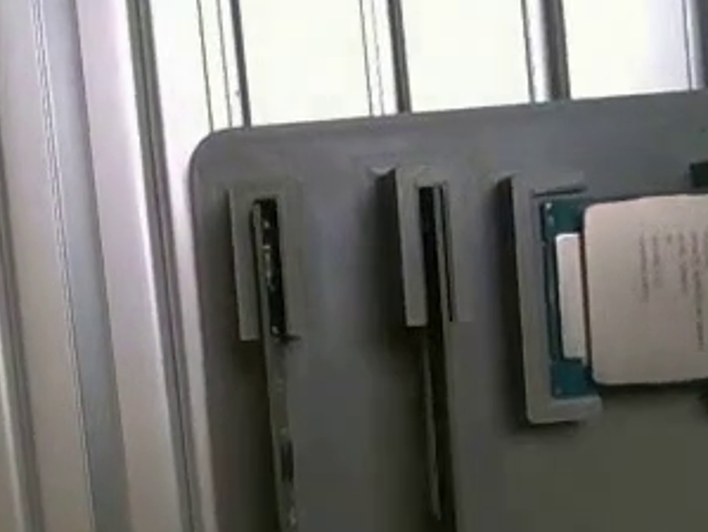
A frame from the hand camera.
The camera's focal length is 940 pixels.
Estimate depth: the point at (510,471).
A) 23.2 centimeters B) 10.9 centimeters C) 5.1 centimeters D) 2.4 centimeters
A) 23.2 centimeters
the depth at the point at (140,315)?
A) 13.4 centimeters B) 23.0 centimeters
B) 23.0 centimeters
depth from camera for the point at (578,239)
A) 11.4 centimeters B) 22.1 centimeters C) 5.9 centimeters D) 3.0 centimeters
B) 22.1 centimeters
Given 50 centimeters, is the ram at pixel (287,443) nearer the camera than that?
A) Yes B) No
A) Yes
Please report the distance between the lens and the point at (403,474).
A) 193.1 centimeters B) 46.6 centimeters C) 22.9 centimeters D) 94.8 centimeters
C) 22.9 centimeters
